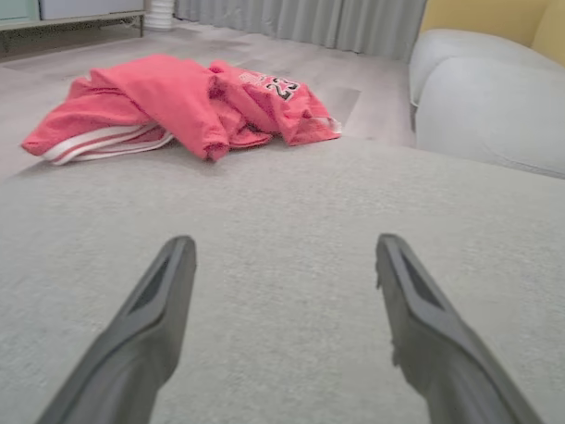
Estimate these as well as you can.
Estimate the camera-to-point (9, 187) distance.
0.340 metres.
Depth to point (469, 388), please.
0.067 metres.
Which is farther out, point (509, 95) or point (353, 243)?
Point (509, 95).
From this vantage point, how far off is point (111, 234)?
0.285 metres.
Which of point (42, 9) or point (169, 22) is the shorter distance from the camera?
Point (42, 9).
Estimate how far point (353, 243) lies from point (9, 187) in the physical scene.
0.260 metres.
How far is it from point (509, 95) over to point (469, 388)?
1.029 metres.
